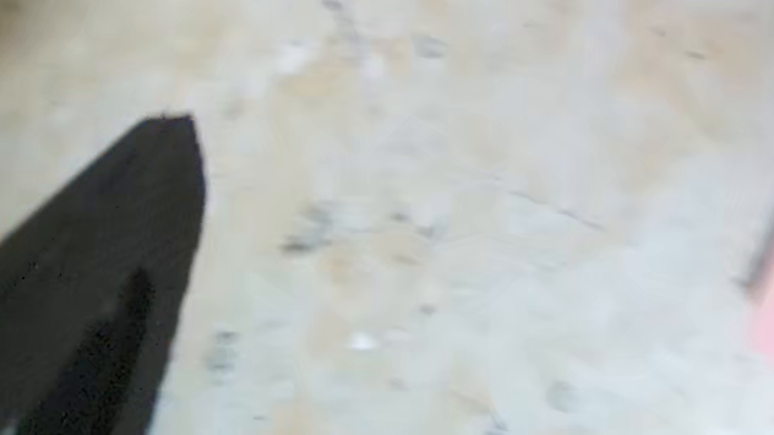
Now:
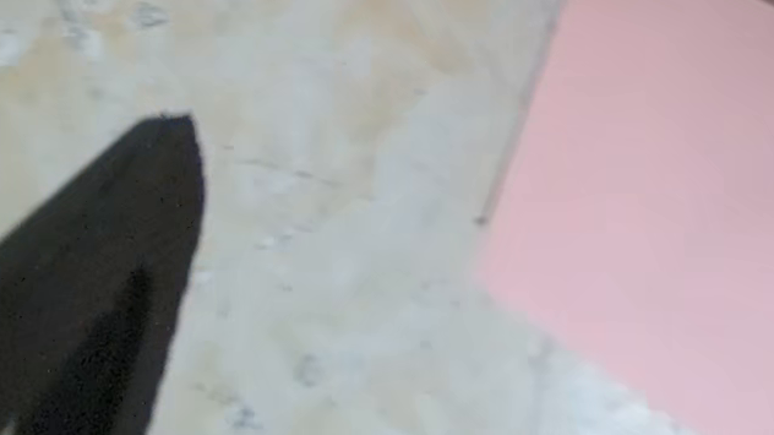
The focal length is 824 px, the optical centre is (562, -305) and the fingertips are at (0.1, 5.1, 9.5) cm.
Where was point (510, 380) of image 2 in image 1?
out of view
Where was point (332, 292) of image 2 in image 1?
[590, 327]
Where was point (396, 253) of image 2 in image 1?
[654, 300]
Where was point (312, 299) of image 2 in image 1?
[570, 331]
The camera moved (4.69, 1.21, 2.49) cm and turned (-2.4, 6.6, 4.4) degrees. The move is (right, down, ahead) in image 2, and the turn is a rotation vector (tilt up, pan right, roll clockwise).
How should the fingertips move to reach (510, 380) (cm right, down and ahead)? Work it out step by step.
Same point in image 1: out of view, so can't triangulate
Estimated depth ≈ 17.8 cm
Right of the camera ≈ -1.2 cm
Down from the camera ≈ 13.9 cm
Offset = (right, down, depth) - fingertips = (-1.2, 13.9, 17.8) - (0.1, 5.1, 9.5) = (-1.3, 8.8, 8.3) cm
Is that point where the fingertips would close? no
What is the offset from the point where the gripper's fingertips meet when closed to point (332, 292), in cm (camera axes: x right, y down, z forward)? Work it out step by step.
Same point in image 1: (590, 327)
Lens distortion: small
Corrected for the turn = (590, 327) rotated by (2.4, -6.6, -4.4) degrees = (541, 273)
Parallax in x = 541 - 332 = 209 px
Pixels from centre = 541 - 562 = -21 px
Depth = (focal length × move right - pixels from centre × move ahead) / parallax = (824 × 4.69 - (-21) × 2.49) / 209 = (3864.56 - (-52.29)) / 209 = 3916.85 / 209 = 18.7 cm
Right of the camera ≈ -5.3 cm
Down from the camera ≈ 12.7 cm
Offset = (right, down, depth) - fingertips = (-5.3, 12.7, 18.7) - (0.1, 5.1, 9.5) = (-5.4, 7.6, 9.2) cm
Is that point where the fingertips would close? no
